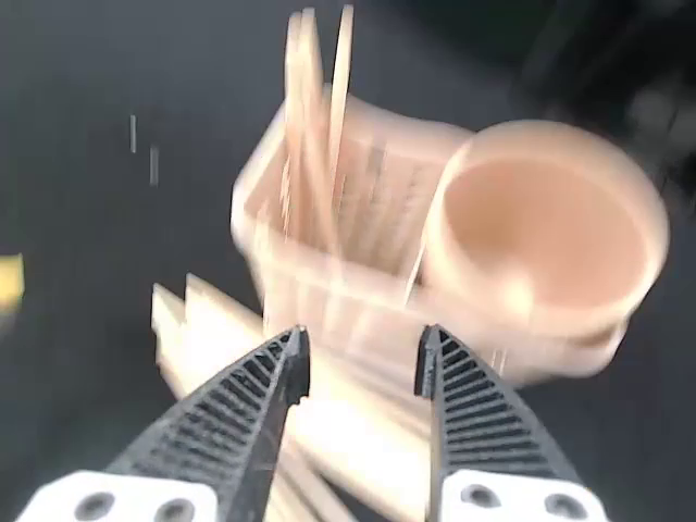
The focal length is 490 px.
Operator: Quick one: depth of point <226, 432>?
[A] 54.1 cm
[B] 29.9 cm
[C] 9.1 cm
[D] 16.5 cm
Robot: C
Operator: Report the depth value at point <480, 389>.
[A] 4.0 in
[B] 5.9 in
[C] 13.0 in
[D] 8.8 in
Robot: A
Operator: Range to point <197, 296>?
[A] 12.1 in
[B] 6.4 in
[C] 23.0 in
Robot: A
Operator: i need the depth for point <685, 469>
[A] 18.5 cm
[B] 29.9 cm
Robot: B
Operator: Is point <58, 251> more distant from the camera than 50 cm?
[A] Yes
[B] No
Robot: B
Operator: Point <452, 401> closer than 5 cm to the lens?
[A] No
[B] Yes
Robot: A
